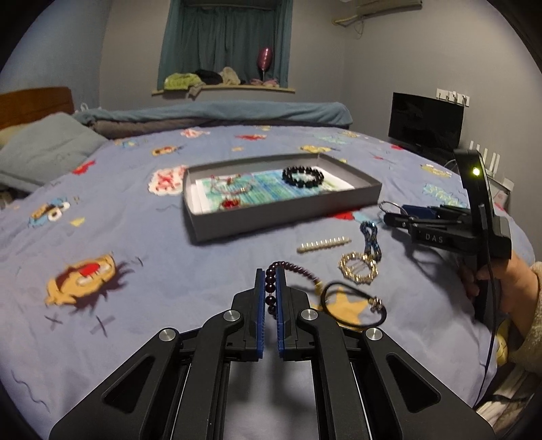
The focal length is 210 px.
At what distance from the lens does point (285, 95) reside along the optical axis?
213.2cm

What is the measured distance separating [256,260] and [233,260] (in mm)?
23

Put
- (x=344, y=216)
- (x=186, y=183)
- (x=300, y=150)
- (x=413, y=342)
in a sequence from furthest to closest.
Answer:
(x=300, y=150) > (x=186, y=183) > (x=344, y=216) > (x=413, y=342)

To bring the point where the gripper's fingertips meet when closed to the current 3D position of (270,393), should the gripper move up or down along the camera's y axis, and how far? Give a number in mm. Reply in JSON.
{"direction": "down", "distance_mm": 69}

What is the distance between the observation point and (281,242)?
0.755 feet

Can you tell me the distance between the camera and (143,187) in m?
0.344

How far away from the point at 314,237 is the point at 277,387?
17.0 cm

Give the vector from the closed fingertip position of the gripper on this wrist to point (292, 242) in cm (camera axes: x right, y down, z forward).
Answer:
(2.5, -1.3, 10.0)

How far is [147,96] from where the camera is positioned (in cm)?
163.0

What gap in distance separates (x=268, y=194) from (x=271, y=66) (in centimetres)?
279.4

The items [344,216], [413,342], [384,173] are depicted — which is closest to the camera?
[413,342]

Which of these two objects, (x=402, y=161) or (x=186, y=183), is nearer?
(x=186, y=183)

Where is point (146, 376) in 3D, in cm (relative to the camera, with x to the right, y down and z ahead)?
(-4.0, 4.9, 4.4)

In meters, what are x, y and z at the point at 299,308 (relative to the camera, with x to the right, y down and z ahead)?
(0.013, 0.037, 0.085)

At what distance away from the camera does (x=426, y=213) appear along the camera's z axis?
23.5 centimetres

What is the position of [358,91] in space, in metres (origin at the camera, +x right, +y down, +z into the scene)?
(1.015, -1.531, 1.919)

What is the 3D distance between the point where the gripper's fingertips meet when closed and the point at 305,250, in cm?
9.4

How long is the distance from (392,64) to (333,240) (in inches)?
88.61

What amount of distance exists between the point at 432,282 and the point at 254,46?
3.198 meters

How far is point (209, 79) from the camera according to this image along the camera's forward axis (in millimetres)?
1844

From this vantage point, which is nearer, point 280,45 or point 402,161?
point 402,161

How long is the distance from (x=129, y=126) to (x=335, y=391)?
1282 mm

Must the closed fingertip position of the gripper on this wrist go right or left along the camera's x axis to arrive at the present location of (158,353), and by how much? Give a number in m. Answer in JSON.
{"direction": "left", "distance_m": 0.036}

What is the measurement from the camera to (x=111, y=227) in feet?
0.761

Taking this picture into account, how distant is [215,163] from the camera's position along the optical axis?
14.66 inches

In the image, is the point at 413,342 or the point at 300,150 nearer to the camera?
the point at 413,342

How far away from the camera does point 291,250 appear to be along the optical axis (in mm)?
218
